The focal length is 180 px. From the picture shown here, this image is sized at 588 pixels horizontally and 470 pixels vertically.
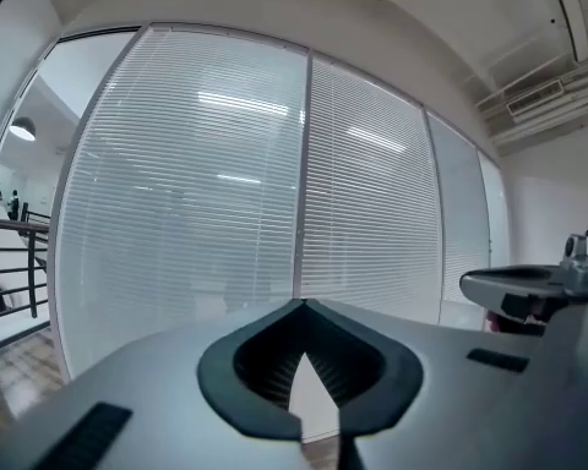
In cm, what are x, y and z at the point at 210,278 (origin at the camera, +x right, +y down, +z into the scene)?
(-31.9, 17.0, 67.4)

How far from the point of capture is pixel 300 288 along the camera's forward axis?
2.535 feet

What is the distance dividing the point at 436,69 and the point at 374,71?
1080 mm

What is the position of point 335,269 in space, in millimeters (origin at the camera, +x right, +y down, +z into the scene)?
(184, 160, 823)

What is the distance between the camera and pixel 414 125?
3.486 feet

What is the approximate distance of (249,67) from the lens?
0.730 metres

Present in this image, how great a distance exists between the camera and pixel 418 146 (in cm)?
105.4

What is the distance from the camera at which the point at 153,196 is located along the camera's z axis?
61.8cm

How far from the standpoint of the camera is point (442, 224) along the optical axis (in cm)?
108.9

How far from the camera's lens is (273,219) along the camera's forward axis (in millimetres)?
755

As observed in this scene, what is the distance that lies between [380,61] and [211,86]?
1245mm

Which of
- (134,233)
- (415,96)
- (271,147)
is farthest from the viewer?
(415,96)

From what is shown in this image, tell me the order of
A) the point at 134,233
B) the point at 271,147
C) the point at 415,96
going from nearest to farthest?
the point at 134,233
the point at 271,147
the point at 415,96

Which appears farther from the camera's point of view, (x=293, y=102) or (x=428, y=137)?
(x=428, y=137)

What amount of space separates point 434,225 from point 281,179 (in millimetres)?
1056

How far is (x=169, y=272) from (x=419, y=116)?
1.863m

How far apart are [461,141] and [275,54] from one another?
187.4 cm

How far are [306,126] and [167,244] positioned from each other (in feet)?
2.643

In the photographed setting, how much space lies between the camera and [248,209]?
2.383 feet

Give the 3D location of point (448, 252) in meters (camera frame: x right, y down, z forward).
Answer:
(1.117, 0.156, 1.100)

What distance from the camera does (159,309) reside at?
609mm

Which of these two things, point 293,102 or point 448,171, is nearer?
point 293,102

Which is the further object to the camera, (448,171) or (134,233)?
(448,171)
